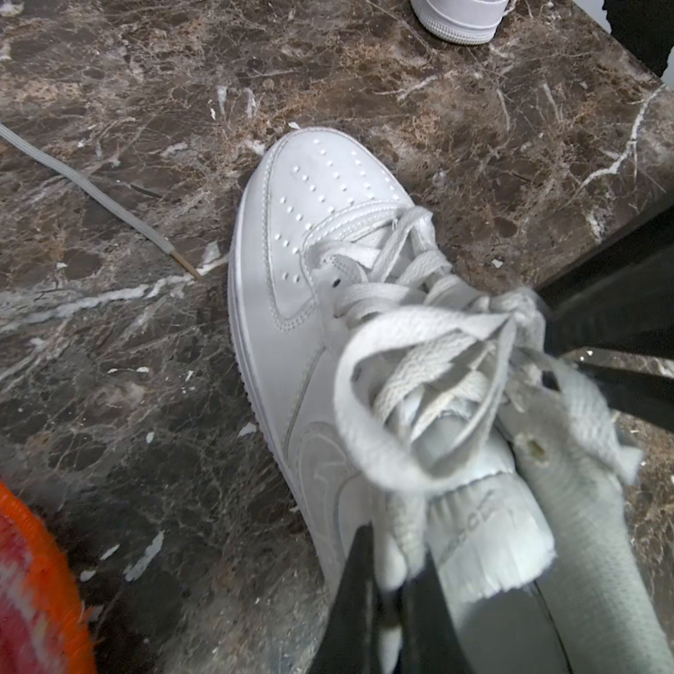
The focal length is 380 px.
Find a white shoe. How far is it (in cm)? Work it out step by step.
Pixel: (464, 22)
Edges: (421, 22), (499, 22)
Apparent size = 499 - 421 = 78 px
Real size ≈ 6.4 cm
Distance = focal length × real size / apparent size = 380 × 6.4 / 78 = 31.2 cm
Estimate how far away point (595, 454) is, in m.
0.092
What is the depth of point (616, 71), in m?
0.371
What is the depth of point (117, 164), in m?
0.208
